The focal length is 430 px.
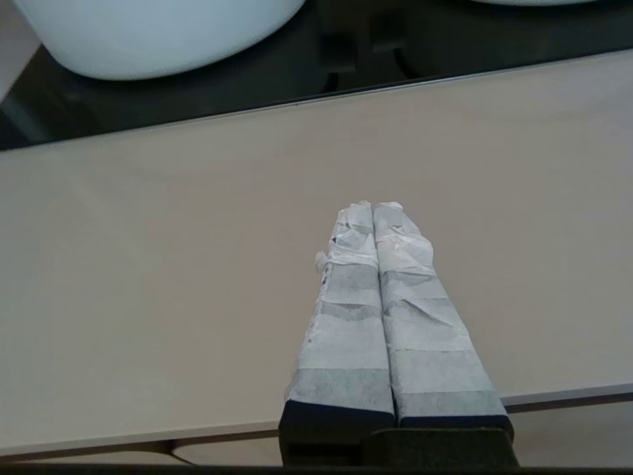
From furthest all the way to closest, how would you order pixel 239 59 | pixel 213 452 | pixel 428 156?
pixel 239 59 > pixel 428 156 > pixel 213 452

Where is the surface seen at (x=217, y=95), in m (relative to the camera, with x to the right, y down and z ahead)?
(-0.095, -0.136, 0.420)

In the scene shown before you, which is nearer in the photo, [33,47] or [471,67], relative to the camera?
[471,67]

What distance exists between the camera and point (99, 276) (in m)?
0.304

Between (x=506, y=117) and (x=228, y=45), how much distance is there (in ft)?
0.913

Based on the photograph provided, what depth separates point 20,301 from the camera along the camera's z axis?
0.994 feet

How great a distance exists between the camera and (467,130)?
33.0 centimetres

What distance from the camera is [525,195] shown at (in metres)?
0.281

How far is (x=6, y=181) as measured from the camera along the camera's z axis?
1.288 feet

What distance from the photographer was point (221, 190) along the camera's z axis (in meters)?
0.337

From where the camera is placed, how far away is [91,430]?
235 millimetres

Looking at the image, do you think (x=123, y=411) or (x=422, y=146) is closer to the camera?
(x=123, y=411)

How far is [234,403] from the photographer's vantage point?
229mm

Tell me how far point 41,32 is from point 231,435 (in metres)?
0.440

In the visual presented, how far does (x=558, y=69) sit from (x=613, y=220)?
167mm

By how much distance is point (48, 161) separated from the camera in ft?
1.311

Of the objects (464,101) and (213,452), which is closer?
(213,452)

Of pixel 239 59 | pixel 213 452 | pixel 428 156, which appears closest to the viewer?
pixel 213 452

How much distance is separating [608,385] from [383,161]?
0.203m

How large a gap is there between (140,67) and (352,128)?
0.773 feet

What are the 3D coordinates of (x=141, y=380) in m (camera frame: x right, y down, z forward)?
(-0.100, 0.082, 0.248)

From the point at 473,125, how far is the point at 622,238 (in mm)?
137

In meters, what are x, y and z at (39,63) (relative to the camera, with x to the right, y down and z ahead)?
(-0.334, -0.210, 0.534)
